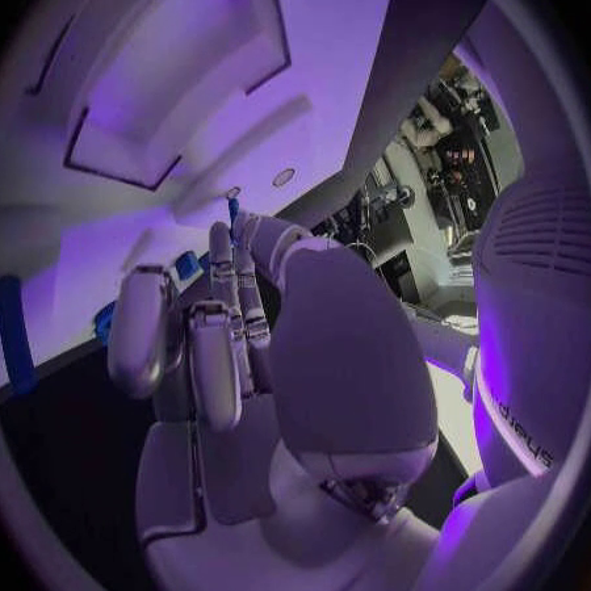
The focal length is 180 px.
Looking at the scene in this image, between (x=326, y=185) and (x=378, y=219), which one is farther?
(x=378, y=219)

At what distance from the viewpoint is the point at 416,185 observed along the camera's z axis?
224.0 cm

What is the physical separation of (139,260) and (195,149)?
98mm

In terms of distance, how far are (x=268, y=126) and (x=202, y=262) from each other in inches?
5.83

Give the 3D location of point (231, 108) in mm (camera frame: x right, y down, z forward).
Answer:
(-29, -69, 60)

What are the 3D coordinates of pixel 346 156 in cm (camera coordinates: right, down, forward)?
(6.7, -14.2, 19.5)

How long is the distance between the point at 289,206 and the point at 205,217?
0.503ft

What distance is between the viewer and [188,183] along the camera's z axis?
8.5 centimetres

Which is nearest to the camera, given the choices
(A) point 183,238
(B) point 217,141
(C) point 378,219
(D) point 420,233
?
(B) point 217,141

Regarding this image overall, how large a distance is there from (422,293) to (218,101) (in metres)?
3.426

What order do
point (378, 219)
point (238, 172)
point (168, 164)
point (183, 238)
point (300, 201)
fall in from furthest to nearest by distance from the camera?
point (378, 219), point (300, 201), point (183, 238), point (238, 172), point (168, 164)

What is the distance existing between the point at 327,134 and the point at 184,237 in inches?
5.67

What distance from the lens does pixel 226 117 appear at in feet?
0.206

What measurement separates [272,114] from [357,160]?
0.209 metres

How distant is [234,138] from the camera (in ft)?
0.256

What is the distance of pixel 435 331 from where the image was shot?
378mm

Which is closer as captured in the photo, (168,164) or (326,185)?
(168,164)

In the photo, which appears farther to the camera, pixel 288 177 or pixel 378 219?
pixel 378 219

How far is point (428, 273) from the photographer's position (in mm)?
2547

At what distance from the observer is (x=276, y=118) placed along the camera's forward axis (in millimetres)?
81

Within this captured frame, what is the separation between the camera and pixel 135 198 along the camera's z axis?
65 mm

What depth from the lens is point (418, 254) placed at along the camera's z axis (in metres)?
2.512

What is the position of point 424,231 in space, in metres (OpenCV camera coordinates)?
(2.148, -0.820, 2.408)
